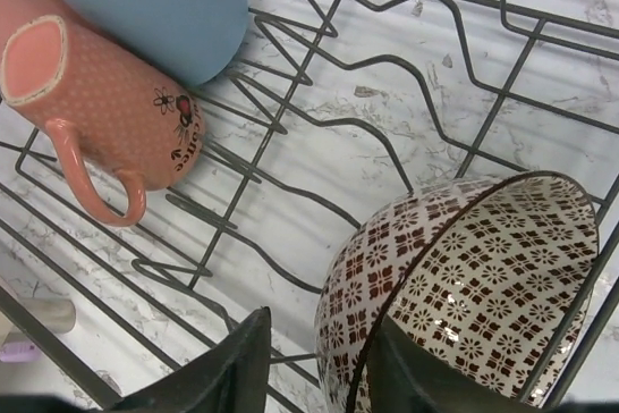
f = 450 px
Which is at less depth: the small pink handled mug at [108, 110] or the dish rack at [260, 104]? small pink handled mug
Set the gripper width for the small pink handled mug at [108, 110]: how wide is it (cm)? 6.4
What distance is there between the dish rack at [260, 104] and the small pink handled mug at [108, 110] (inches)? 3.9
